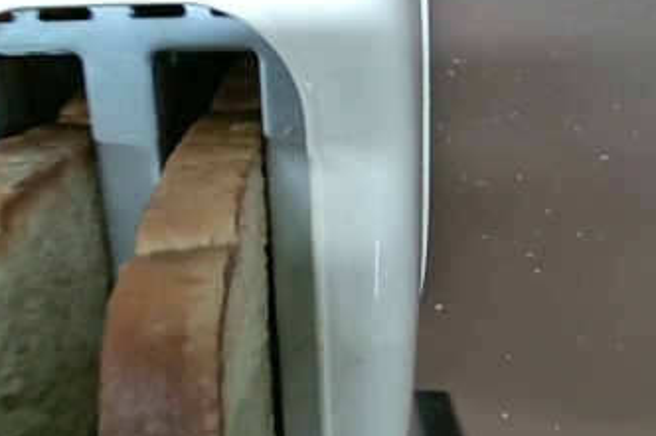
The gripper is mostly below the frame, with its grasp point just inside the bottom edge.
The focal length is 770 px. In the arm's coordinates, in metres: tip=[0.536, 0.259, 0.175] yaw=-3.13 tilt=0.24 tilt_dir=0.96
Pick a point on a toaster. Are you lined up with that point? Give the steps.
Toaster: pixel (344, 152)
Going straight down, the gripper lands at: (282, 427)
Offset right in the image ~ 0.013 m
Offset up in the image ~ 0.056 m
Image right, in the arm's axes = (cos(yaw), sin(yaw)) = (cos(-3.13), sin(-3.13)) = (-1.000, -0.012)
Image up, in the arm's axes = (-sin(yaw), cos(yaw)) = (0.012, -1.000)
Move = offset right * image right + offset up * image up = 0.013 * (-1.000, -0.012) + 0.056 * (0.012, -1.000) = (-0.012, -0.056) m
Goal = tip + move = (0.536, 0.259) + (-0.012, -0.056) = (0.524, 0.203) m
Distance to move = sqrt((-0.012)**2 + (-0.056)**2) = 0.057 m
Lined up (within 0.02 m)? 0.057 >= 0.02, so no
